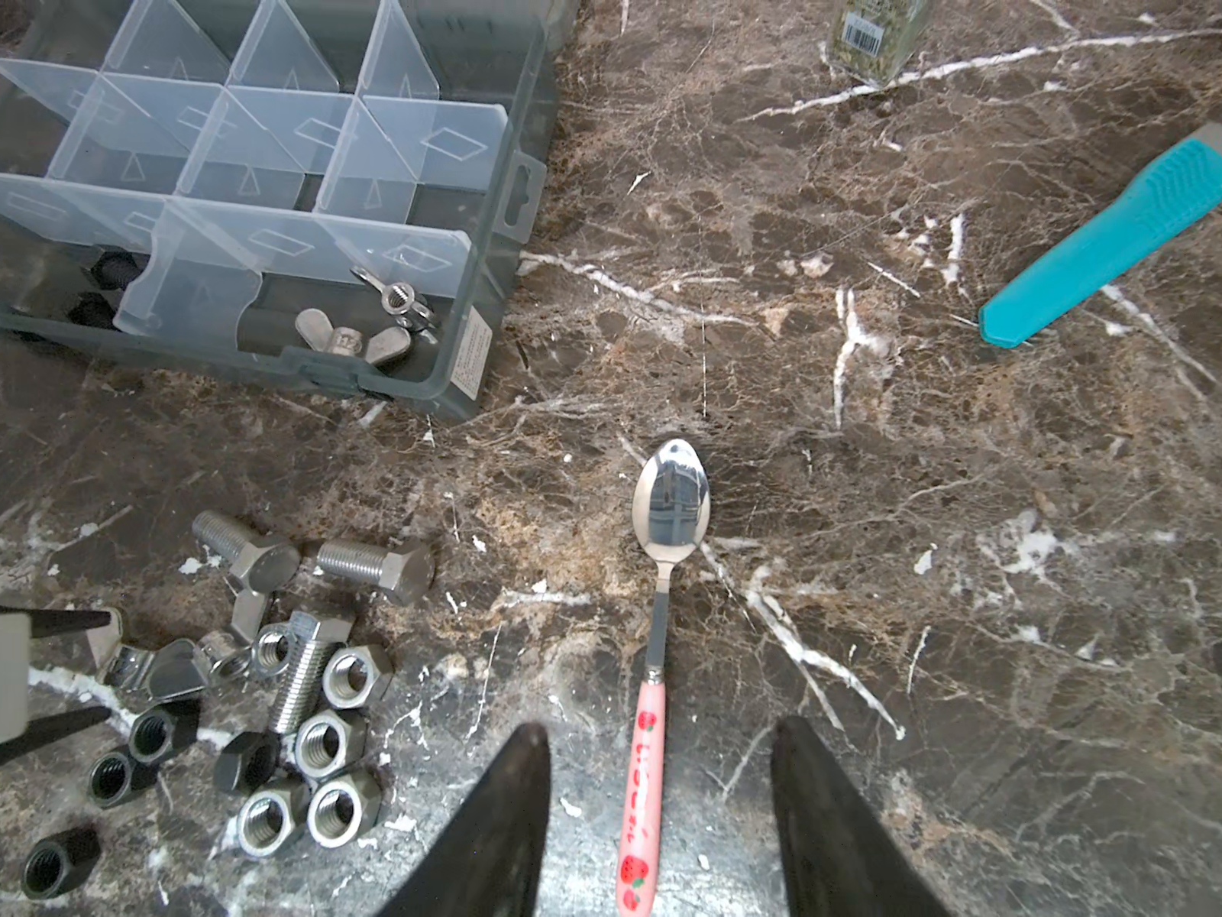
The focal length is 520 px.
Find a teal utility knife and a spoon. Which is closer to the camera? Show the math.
Teal utility knife: pixel (1190, 176), depth ≈ 24.9 cm
Spoon: pixel (670, 498), depth ≈ 22.4 cm
Comparison: 22.4 < 24.9
Closer: spoon
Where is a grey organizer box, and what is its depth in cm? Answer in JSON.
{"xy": [258, 166], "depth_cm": 27.5}
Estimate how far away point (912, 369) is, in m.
0.252
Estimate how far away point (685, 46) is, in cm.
31.4
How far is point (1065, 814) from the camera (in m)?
0.202
